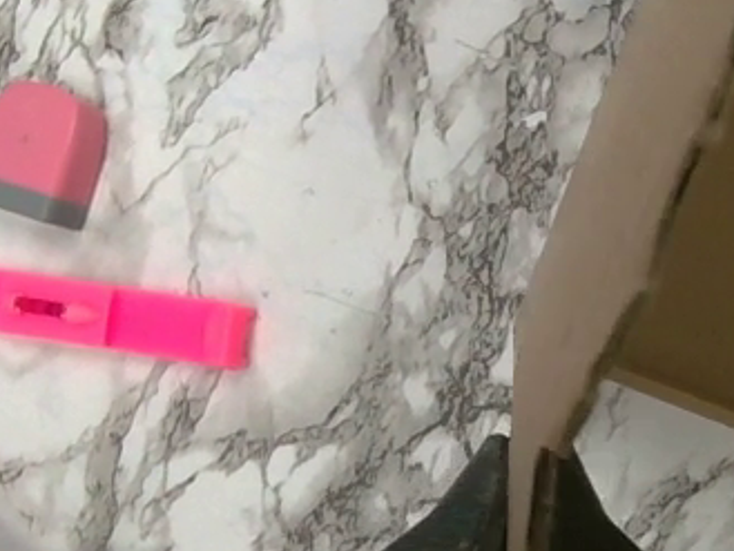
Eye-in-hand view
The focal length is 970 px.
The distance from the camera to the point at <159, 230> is 41.6cm.
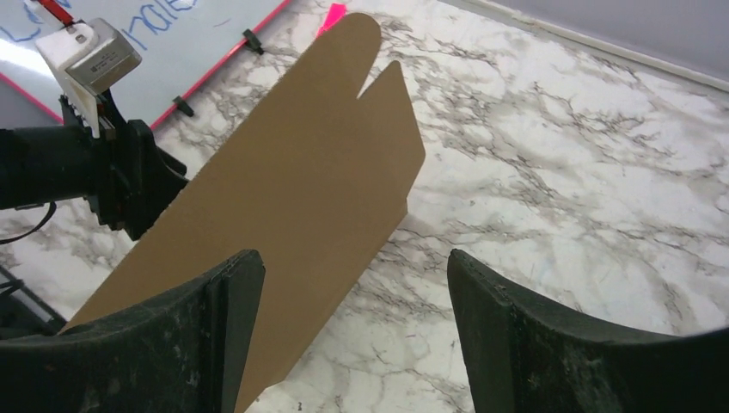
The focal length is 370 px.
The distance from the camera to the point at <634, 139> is 48.7cm.
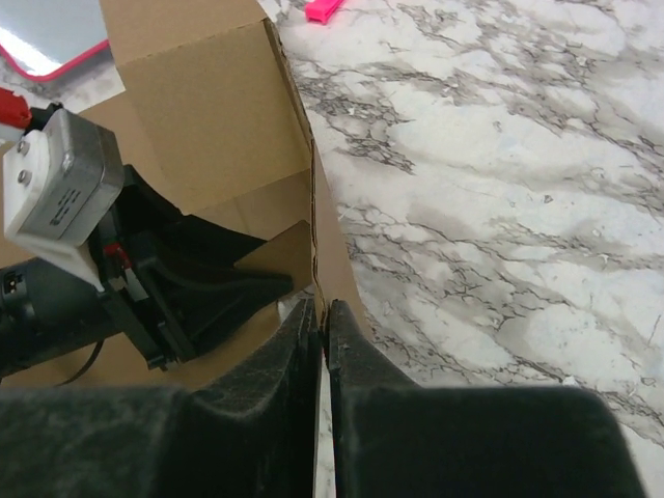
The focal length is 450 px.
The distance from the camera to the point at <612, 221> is 31.2cm.
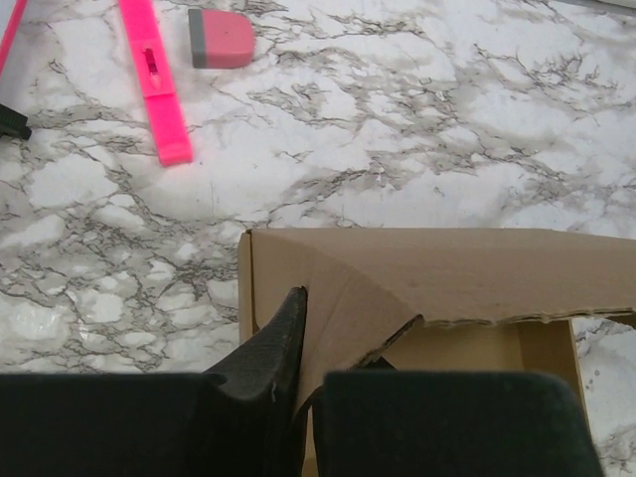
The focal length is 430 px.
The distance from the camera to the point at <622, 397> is 41.0cm.
